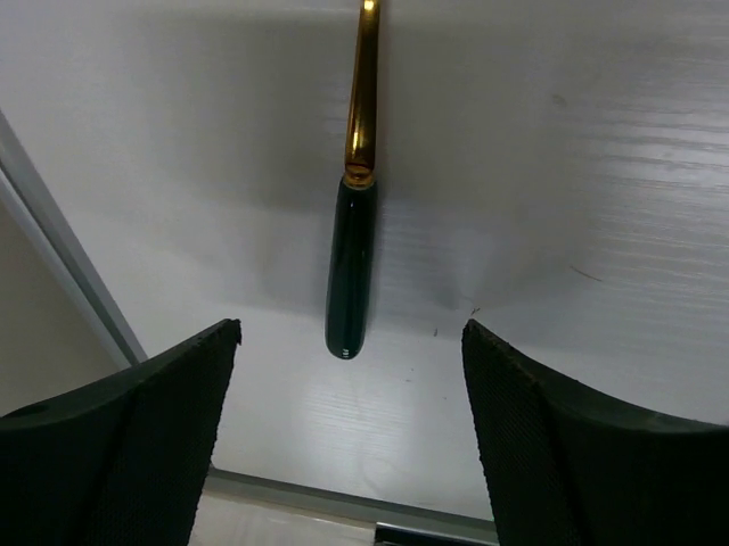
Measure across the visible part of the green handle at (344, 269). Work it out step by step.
True span ≈ 1.2 cm
Endpoints: (330, 268), (370, 271)
Span in the image = √((370 - 330)² + (271 - 268)²) = 40 px
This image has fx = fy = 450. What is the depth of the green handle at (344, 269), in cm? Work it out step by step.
Depth = focal length · true span / span in the image = 450 · 1.2 / 40 = 13.5 cm
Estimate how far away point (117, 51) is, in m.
0.11
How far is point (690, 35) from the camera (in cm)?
8.6
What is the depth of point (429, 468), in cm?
26.0
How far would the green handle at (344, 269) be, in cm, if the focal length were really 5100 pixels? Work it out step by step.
Depth = focal length · true span / span in the image = 5100 · 1.2 / 40 = 153.0 cm
